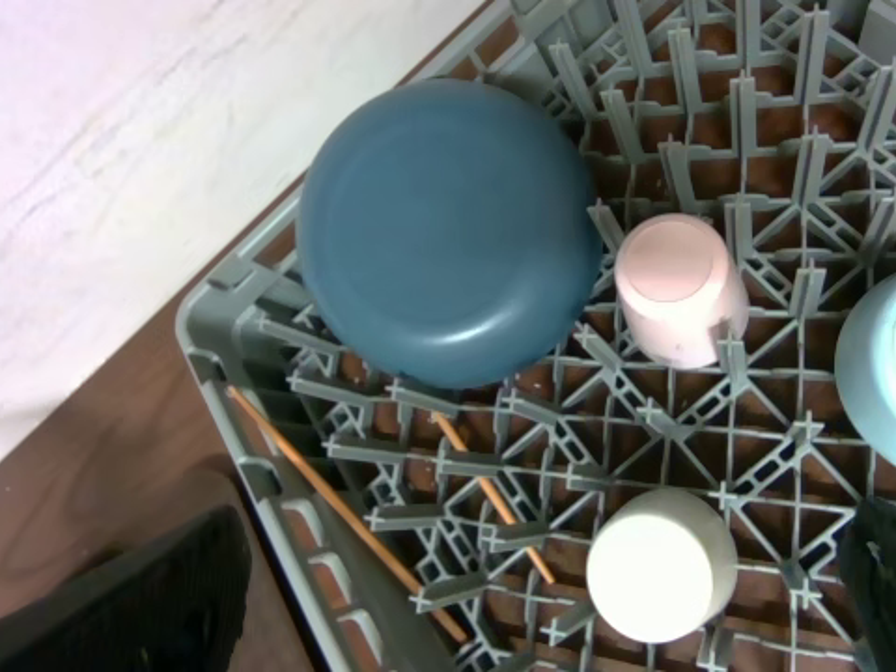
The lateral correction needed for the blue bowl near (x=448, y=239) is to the left.
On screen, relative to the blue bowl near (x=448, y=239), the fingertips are lower.
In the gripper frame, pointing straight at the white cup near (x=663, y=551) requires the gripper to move down.
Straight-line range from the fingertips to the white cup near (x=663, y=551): 198 millimeters.
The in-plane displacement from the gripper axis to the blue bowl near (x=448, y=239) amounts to 52 millimeters left and 25 millimeters down.
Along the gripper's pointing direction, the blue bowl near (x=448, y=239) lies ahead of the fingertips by 270 millimeters.
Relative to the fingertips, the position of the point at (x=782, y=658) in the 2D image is lower.
